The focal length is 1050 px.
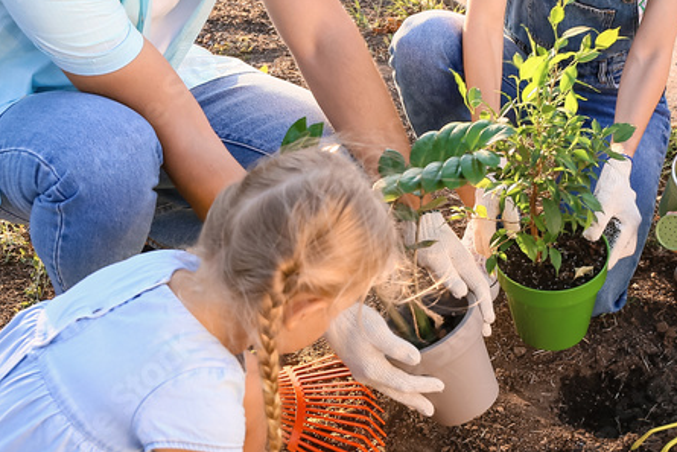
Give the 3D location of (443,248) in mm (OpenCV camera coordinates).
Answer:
(180, 39, 1799)

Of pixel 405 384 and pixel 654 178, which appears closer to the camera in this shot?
pixel 405 384

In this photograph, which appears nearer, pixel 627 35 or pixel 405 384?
pixel 405 384

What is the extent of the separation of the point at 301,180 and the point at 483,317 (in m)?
0.63

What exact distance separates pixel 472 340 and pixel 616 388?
1.42ft

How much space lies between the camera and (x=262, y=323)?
1363mm

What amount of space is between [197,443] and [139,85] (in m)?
0.74

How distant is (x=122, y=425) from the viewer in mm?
1457

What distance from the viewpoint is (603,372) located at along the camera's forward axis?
6.95 feet

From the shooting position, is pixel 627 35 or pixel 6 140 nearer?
pixel 6 140

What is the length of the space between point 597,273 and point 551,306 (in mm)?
112

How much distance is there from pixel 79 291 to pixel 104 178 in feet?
1.08

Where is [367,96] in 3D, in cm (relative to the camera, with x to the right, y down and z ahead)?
(6, -26, 214)

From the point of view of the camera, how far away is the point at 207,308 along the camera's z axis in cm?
147

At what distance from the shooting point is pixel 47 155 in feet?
6.09

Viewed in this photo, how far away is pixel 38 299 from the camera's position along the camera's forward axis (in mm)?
2385

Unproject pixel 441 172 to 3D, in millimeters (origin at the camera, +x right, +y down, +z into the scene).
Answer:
(149, -77, 1509)

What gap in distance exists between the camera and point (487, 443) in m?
1.99

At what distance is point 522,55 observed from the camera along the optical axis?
7.68 ft

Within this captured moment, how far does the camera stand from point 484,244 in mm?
1971

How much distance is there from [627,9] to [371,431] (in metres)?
1.04
